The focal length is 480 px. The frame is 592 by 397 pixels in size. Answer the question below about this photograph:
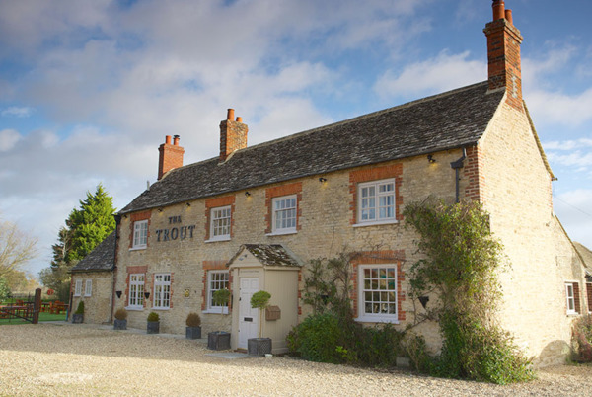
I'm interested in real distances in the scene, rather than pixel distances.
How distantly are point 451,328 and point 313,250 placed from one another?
197 inches

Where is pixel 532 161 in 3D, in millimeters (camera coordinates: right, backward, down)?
(7059, -14227, -1105)

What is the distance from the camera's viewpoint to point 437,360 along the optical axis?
11.0 m

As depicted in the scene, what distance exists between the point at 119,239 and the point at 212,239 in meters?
7.66

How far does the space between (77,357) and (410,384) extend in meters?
8.53

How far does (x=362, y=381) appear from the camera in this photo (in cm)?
998

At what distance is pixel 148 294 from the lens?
21.0 m

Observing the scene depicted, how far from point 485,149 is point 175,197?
45.1 feet

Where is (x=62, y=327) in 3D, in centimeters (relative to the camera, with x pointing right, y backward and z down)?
(-1062, -2167, 586)

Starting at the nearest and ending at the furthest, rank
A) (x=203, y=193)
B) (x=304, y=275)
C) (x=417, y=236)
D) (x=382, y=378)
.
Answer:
(x=382, y=378) → (x=417, y=236) → (x=304, y=275) → (x=203, y=193)

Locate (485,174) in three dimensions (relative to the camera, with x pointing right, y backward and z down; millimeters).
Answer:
(4727, -11852, -602)

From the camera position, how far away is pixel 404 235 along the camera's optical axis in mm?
12461

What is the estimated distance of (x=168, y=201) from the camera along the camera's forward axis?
68.5ft

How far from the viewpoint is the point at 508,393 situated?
29.9ft

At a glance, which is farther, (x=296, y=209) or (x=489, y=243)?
(x=296, y=209)

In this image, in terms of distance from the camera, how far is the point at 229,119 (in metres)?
22.3

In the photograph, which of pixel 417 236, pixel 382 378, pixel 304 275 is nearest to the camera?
pixel 382 378

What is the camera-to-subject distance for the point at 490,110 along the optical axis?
12.8 meters

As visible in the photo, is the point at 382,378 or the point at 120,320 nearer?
the point at 382,378

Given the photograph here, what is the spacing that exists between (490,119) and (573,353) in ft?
25.3

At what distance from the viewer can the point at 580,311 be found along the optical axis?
15.2 m

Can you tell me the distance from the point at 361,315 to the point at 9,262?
36326 mm
